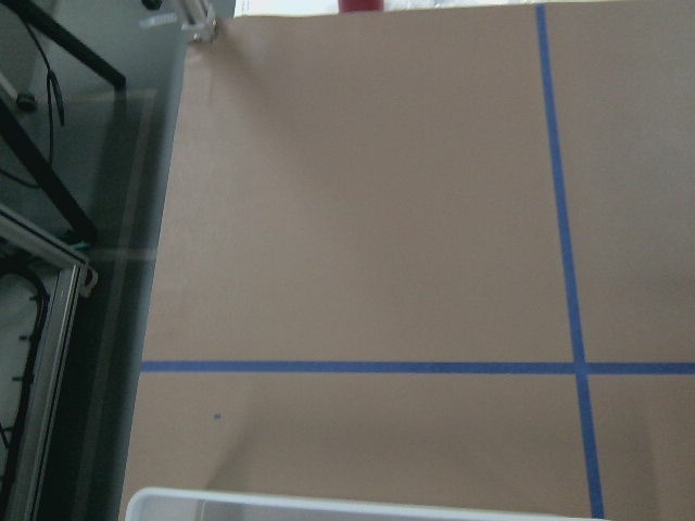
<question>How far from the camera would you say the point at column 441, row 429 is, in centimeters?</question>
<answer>40.2</answer>
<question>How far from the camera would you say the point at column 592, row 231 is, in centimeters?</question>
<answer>43.8</answer>
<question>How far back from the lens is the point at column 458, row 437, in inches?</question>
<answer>15.7</answer>
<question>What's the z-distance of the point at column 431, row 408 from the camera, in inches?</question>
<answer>16.0</answer>
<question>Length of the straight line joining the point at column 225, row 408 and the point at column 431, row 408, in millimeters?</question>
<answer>170</answer>
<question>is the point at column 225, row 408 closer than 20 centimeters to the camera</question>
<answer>no</answer>
